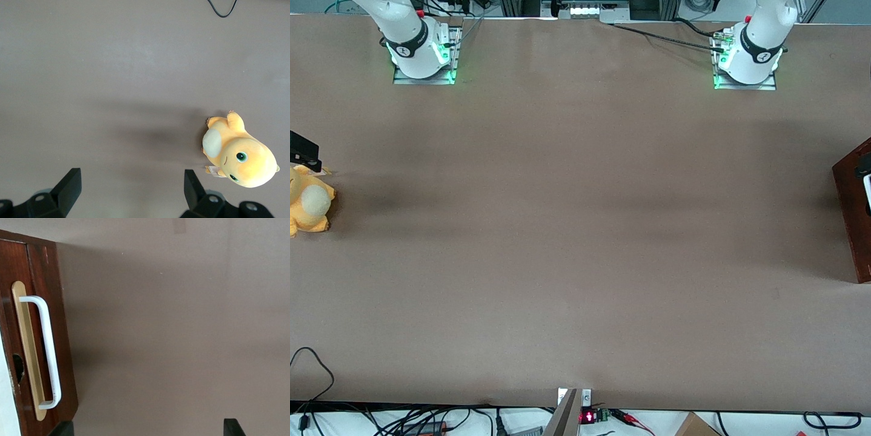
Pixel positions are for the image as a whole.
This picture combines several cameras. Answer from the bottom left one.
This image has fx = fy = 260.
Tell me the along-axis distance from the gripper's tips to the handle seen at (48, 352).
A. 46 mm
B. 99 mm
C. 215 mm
C. 215 mm
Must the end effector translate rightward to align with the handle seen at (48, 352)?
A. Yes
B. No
B. No
